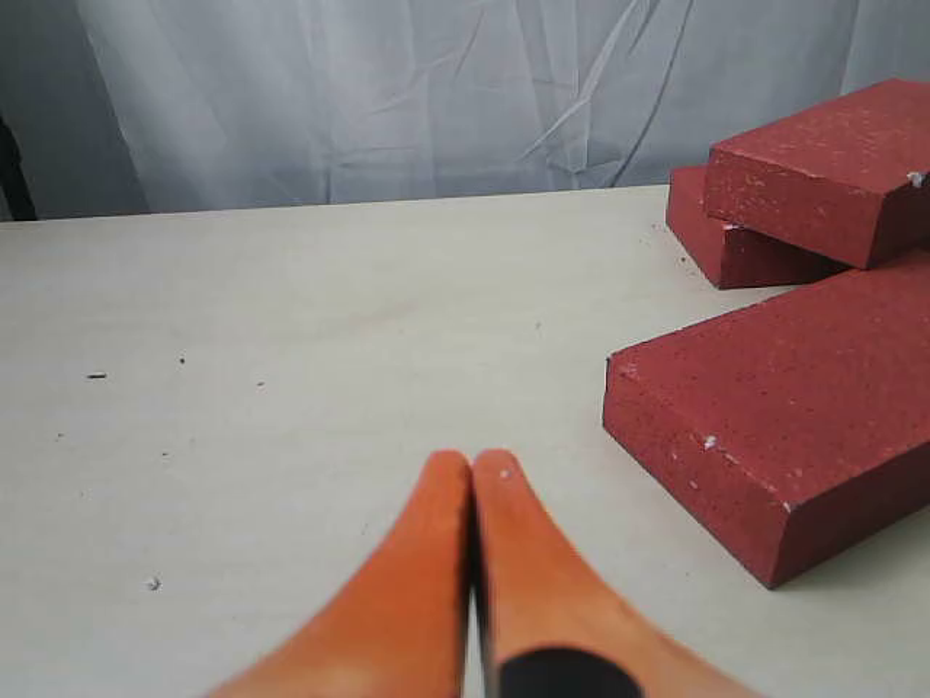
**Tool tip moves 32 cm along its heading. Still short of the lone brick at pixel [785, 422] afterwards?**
No

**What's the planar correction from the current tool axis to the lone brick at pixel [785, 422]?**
Go 14.0 cm right and 8.4 cm down.

